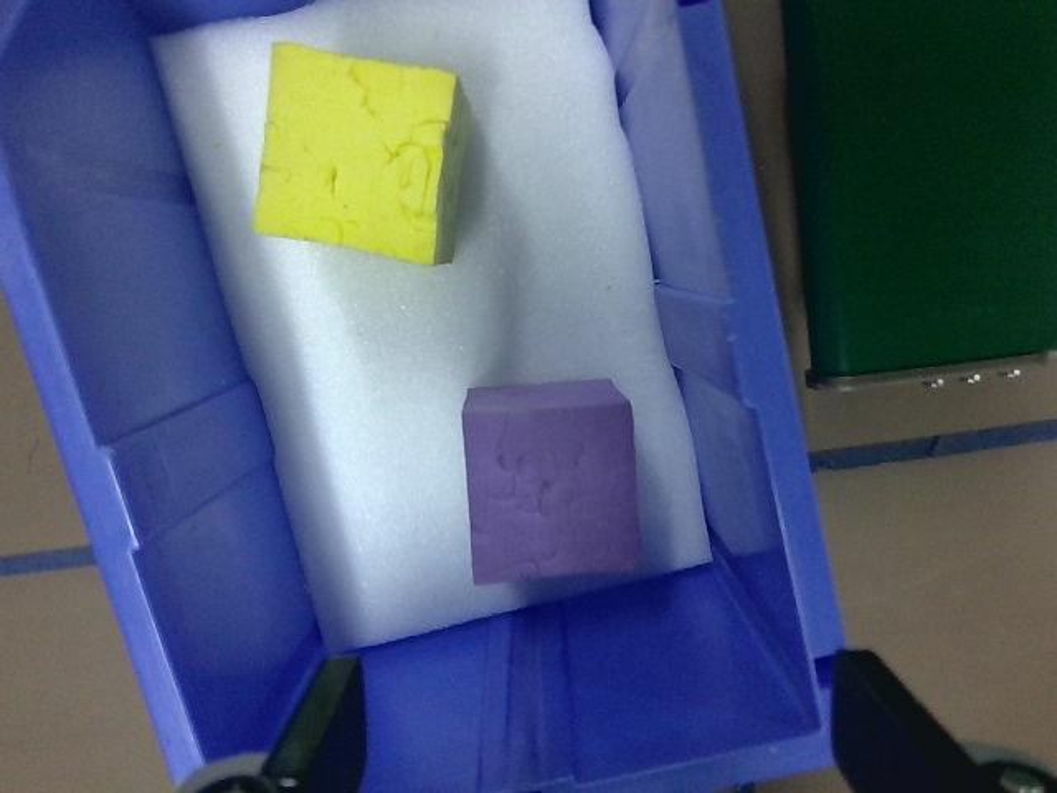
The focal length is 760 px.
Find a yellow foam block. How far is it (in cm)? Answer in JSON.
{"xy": [365, 136], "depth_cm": 24.4}
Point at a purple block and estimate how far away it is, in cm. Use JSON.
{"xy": [549, 446], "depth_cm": 25.8}
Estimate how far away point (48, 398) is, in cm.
20.6
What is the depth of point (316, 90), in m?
0.24
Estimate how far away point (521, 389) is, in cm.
30.5
